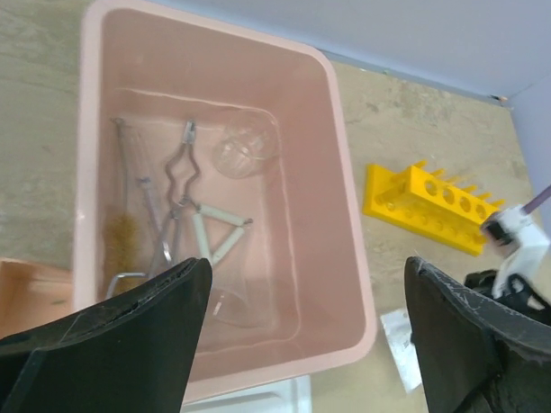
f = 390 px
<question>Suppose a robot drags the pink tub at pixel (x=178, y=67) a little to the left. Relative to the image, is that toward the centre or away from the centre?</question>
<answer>Away from the centre</answer>
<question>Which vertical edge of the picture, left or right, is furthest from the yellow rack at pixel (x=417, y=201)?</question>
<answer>Left</answer>
